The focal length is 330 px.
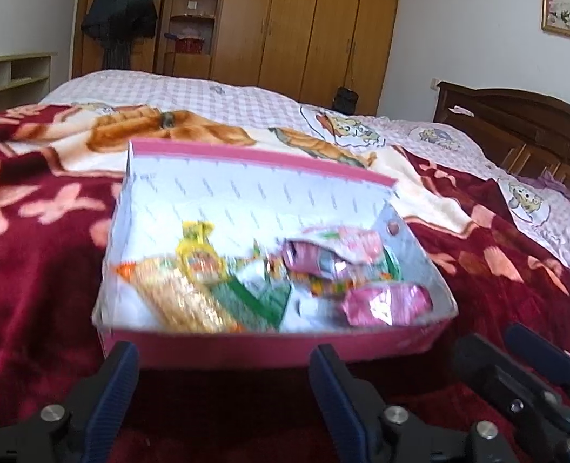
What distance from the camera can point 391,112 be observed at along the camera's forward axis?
9.306ft

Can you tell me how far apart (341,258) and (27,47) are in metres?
2.734

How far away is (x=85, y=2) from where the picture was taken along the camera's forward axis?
7.508ft

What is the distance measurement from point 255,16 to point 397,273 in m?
2.825

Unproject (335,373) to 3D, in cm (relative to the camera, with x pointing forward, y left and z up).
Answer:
(9.6, -1.7, -4.4)

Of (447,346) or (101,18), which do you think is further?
(101,18)

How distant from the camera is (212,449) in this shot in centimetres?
17.3

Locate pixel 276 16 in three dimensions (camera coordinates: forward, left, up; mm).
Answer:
(2436, -18, 1860)

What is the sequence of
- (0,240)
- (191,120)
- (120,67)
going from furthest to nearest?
1. (120,67)
2. (191,120)
3. (0,240)

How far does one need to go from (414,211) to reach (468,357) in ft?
1.723

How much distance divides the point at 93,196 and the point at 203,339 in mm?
238

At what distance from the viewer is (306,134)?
82.6cm

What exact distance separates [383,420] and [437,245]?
0.447m

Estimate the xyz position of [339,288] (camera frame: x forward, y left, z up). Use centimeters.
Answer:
(25.7, -4.3, -4.4)

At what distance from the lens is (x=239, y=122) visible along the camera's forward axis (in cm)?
84.3

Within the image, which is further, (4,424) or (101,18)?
(101,18)

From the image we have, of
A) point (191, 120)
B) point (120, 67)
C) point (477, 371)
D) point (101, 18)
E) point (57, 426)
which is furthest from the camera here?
point (120, 67)

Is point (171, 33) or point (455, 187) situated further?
point (171, 33)

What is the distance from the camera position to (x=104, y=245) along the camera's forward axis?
260mm

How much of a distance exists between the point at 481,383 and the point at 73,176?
0.470 m

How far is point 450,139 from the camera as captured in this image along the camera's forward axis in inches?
57.85

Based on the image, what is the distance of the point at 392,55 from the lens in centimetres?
276.3

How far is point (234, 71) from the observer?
8.578 ft
